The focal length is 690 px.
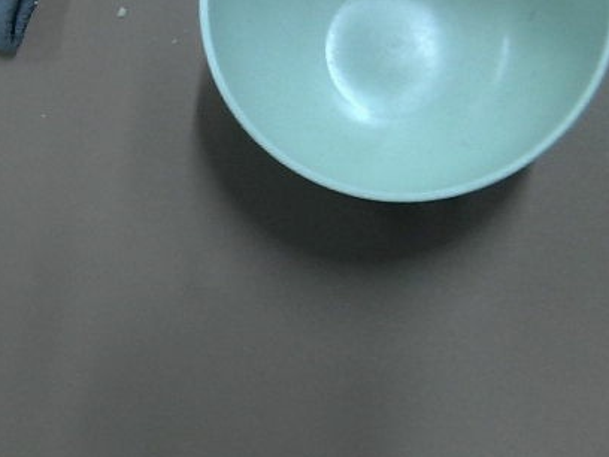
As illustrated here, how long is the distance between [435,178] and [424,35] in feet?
0.232

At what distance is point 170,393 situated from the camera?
280 mm

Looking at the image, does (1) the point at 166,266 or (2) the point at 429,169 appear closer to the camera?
(2) the point at 429,169

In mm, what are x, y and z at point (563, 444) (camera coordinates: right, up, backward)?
(99, -82, -270)

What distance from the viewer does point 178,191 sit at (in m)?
0.284

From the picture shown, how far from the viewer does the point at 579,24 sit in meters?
0.237

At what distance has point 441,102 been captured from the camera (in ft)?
0.894

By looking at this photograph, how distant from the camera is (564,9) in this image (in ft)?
0.802

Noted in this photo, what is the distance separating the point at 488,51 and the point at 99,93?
15.9 cm

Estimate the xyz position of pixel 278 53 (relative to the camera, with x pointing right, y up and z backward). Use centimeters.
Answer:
(-1.0, 6.8, -26.7)

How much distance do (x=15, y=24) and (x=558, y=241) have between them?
24.1 centimetres

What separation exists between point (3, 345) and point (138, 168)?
3.75 inches

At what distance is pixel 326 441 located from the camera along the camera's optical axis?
276mm

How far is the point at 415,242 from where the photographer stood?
277 millimetres

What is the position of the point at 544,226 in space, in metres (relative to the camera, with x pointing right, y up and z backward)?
(0.092, 0.001, -0.274)

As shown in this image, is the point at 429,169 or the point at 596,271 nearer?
the point at 429,169

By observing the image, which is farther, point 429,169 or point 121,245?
point 121,245

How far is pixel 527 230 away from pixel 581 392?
65 mm

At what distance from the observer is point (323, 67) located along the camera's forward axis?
276 millimetres

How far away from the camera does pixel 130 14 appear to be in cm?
28.9

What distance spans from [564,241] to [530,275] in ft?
0.061
